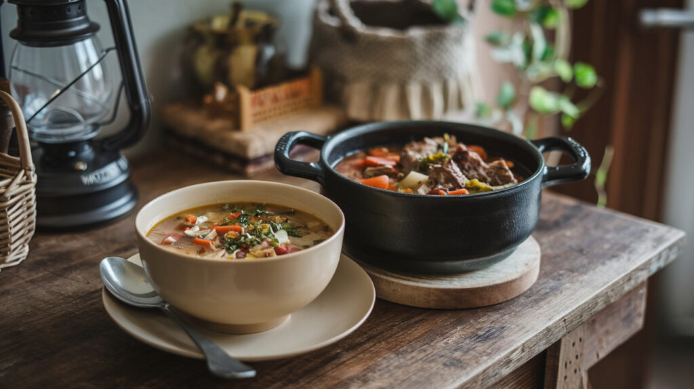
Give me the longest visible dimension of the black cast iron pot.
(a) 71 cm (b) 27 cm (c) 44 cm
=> (b) 27 cm
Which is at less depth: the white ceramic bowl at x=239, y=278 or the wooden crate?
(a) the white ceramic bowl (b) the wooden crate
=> (a) the white ceramic bowl
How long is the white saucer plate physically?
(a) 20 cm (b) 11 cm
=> (a) 20 cm
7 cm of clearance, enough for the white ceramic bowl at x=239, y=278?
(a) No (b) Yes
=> (a) No
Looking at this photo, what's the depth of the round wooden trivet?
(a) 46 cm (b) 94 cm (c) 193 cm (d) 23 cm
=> (b) 94 cm
